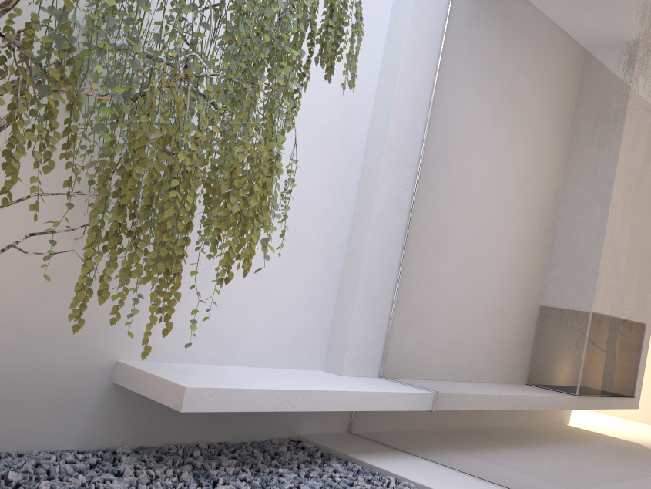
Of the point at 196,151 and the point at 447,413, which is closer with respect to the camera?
the point at 196,151

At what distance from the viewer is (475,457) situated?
3.32 m

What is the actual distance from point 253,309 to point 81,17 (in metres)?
1.55

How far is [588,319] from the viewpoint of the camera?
9.65 feet

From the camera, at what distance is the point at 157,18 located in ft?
11.2

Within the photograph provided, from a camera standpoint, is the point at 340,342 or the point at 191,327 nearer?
the point at 191,327

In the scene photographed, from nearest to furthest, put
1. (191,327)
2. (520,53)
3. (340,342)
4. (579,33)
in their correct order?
(191,327) → (579,33) → (520,53) → (340,342)

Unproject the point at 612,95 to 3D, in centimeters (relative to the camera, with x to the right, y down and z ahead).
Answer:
(140, -77, 310)

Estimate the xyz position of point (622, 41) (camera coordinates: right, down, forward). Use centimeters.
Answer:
(146, -105, 312)

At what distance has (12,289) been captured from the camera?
3.12 metres

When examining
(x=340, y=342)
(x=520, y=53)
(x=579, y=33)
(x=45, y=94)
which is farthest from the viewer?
(x=340, y=342)

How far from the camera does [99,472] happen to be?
2.97 metres

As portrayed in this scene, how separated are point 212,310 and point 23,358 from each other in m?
0.82

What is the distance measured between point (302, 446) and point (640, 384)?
6.38ft

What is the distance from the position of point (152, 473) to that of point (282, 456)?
77 centimetres

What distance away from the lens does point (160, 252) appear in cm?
186

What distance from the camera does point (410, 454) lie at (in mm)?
3706

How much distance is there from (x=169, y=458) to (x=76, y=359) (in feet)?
1.99

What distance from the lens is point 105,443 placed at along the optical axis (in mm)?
3347

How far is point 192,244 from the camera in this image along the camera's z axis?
11.6 ft

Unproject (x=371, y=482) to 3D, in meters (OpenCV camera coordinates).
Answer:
(0.23, 1.16, 3.14)

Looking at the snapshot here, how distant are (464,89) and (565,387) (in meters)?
1.96

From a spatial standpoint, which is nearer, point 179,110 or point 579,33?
point 179,110
